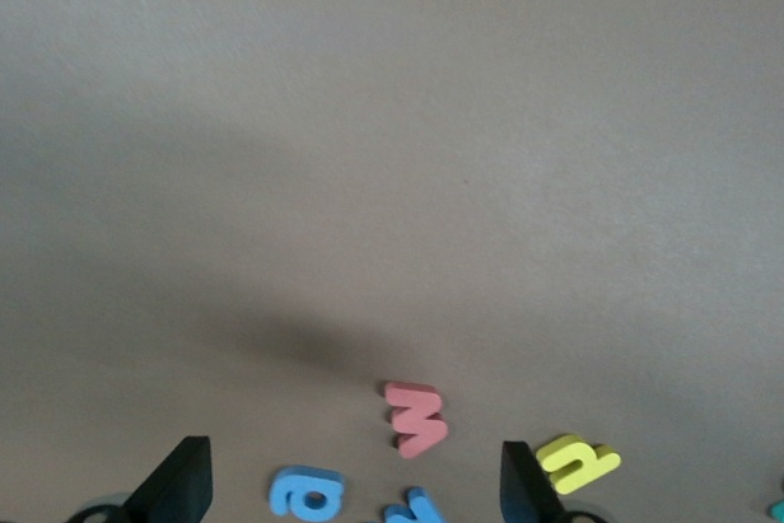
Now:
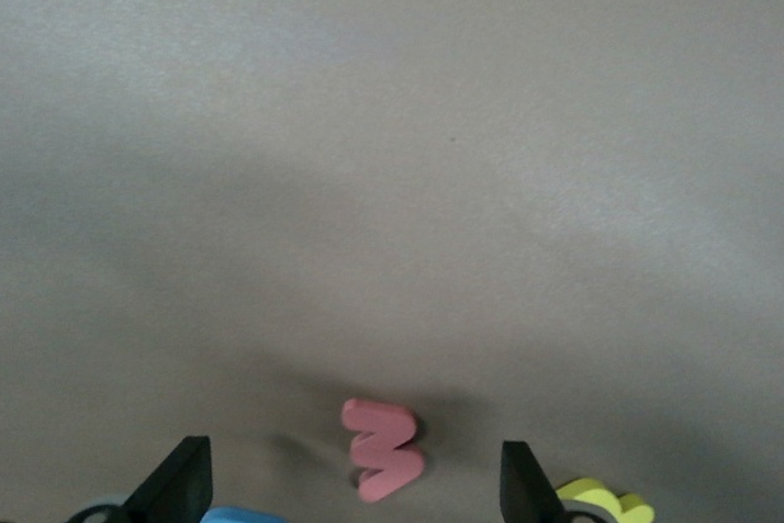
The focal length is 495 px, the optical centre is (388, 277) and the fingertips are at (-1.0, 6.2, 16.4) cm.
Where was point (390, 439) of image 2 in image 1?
[422, 412]
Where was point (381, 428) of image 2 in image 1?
[415, 403]
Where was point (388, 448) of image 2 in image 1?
[421, 418]
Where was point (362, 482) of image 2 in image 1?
[400, 444]
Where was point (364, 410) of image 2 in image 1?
[401, 390]
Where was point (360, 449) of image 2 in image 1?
[399, 420]
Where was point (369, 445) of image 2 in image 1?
[406, 417]
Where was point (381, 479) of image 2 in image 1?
[415, 441]
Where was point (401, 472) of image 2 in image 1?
[430, 436]
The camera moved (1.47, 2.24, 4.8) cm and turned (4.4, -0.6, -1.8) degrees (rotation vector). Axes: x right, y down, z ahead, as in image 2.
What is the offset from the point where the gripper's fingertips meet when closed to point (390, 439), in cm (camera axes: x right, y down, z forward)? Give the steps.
In image 1: (422, 412)
Lens distortion: small
Corrected for the turn = (422, 412) rotated by (-4.4, 0.6, 1.8) degrees = (423, 455)
Parallax in x = 423 − 390 = 33 px
Pixels from centre = 423 − 388 = 35 px
Depth = (focal length × move right − pixels from centre × move ahead) / parallax = (495 × 1.47 − 35 × 4.8) / 33 = (727.65 − 168) / 33 = 559.65 / 33 = 17.0 cm
Right of the camera = (x − centre x) × depth / focal length = (390 − 388) × 17.0 / 495 = 0.1 cm
Down from the camera = (y − centre y) × depth / focal length = (439 − 277) × 17.0 / 495 = 5.6 cm
Offset = (right, down, depth) − fingertips = (0.1, 5.6, 17.0) − (-1.0, 6.2, 16.4) = (1.1, -0.6, 0.6) cm
Between the fingers? maybe
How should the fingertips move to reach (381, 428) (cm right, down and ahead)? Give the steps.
In image 1: (415, 403)
Lens distortion: small
Corrected for the turn = (415, 403) rotated by (-4.4, 0.6, 1.8) degrees = (416, 445)
Parallax in x = 416 − 381 = 35 px
Pixels from centre = 416 − 388 = 28 px
Depth = (focal length × move right − pixels from centre × move ahead) / parallax = (495 × 1.47 − 28 × 4.8) / 35 = (727.65 − 134.4) / 35 = 593.25 / 35 = 16.9 cm
Right of the camera = (x − centre x) × depth / focal length = (381 − 388) × 16.9 / 495 = -0.2 cm
Down from the camera = (y − centre y) × depth / focal length = (428 − 277) × 16.9 / 495 = 5.2 cm
Offset = (right, down, depth) − fingertips = (-0.2, 5.2, 16.9) − (-1.0, 6.2, 16.4) = (0.8, -1.0, 0.5) cm
Between the fingers? maybe
